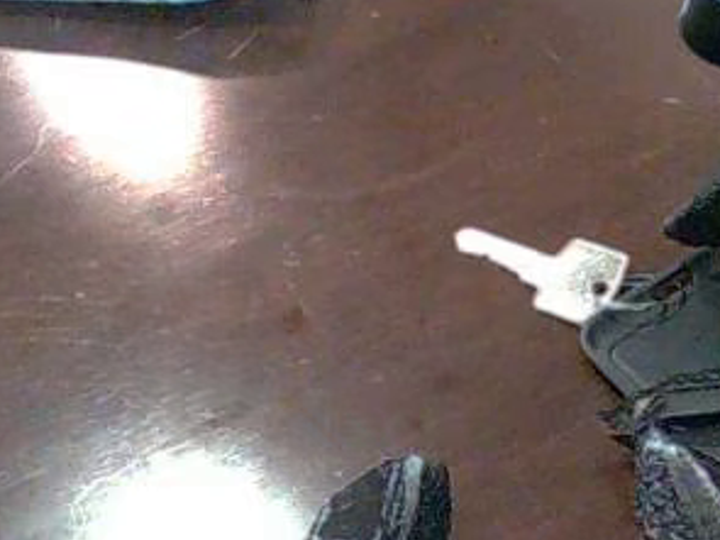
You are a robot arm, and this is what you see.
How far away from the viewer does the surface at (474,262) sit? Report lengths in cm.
28.9 cm from the camera.
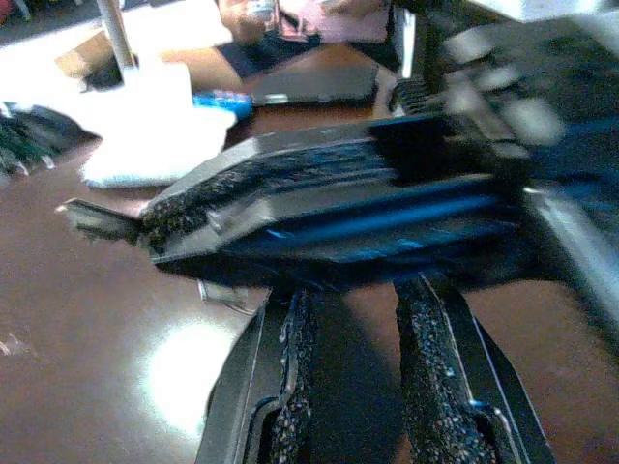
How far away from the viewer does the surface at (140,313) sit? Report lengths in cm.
31.9 cm from the camera.
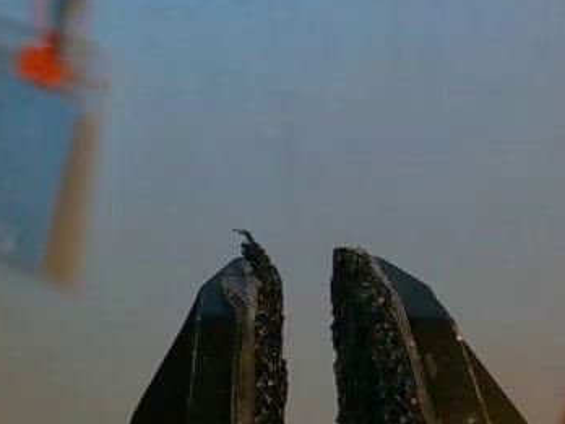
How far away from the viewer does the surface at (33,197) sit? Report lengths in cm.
30.9 cm from the camera.
